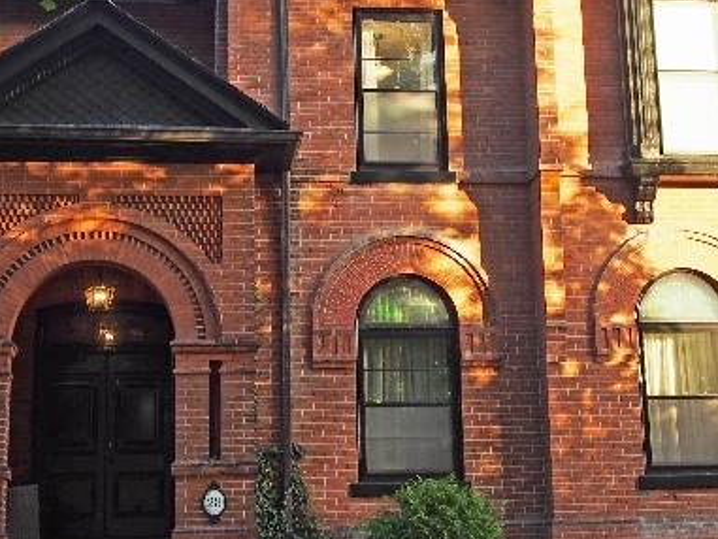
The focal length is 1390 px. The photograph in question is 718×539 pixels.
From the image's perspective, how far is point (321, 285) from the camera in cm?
1483

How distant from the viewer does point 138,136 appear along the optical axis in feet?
45.2

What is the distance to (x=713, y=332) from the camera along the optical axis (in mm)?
15106

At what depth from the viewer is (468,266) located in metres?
15.1

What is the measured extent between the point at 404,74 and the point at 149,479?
5.30m

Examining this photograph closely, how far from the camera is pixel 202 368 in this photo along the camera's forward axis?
45.7ft

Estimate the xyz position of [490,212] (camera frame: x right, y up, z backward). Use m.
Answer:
(1.46, 0.64, -15.26)

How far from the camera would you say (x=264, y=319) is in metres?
14.9

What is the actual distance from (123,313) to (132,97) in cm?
268

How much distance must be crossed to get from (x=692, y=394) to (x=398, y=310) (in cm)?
330

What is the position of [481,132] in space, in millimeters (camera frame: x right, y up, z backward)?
(1370, 1528, -15430)

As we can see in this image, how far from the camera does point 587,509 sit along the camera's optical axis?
14.4 metres

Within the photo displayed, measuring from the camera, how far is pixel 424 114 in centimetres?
1552

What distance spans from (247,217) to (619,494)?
4789 mm

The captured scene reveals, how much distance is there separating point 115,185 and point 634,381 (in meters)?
5.78

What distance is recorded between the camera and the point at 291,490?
14249 millimetres

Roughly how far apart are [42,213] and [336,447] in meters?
3.85

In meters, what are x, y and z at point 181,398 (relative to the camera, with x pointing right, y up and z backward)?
(-1.74, -1.26, -13.86)
